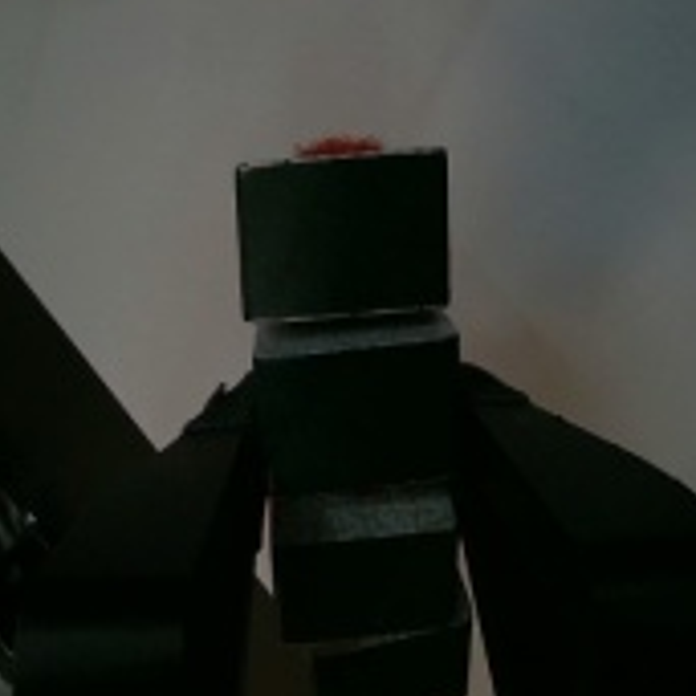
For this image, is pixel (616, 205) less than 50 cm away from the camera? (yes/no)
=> yes
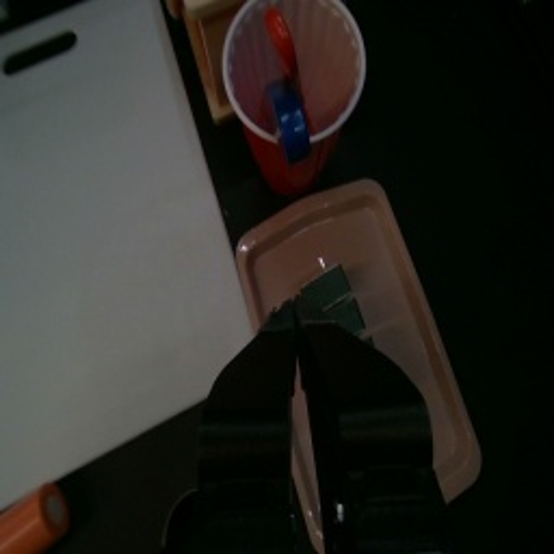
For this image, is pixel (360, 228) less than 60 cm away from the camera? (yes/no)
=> yes
